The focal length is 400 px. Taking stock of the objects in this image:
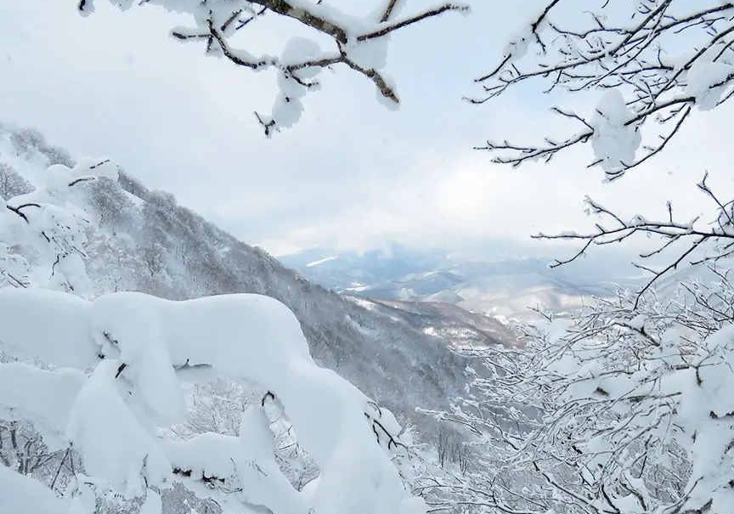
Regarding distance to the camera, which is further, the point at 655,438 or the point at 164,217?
the point at 164,217

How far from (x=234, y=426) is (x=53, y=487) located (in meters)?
6.61

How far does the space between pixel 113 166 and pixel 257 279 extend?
130ft

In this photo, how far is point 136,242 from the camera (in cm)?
3548

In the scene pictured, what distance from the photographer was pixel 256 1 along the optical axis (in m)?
0.97

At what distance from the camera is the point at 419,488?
555cm

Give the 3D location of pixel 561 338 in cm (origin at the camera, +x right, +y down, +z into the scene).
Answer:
(169, 72, 347)

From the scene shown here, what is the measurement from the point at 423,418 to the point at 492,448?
22760 mm

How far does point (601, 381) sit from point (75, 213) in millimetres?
5458

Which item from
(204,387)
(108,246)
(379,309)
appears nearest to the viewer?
(204,387)

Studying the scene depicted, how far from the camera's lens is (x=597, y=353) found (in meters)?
3.41

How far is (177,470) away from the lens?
1.87 m

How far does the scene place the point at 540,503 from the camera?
531 cm

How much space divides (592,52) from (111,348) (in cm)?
297

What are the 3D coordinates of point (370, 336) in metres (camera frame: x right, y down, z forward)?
(0.40, 8.82, 42.97)

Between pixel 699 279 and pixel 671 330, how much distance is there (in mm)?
2474

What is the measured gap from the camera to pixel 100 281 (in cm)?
2555

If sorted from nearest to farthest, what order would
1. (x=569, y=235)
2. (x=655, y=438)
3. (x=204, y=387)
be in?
(x=569, y=235) → (x=655, y=438) → (x=204, y=387)

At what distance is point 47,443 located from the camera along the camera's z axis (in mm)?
1875

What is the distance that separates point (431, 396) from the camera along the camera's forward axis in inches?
1335

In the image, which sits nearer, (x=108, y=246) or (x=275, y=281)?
(x=108, y=246)

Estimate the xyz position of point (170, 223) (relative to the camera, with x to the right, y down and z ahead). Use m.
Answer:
(-21.24, -3.58, 42.36)

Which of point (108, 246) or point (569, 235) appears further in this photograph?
point (108, 246)
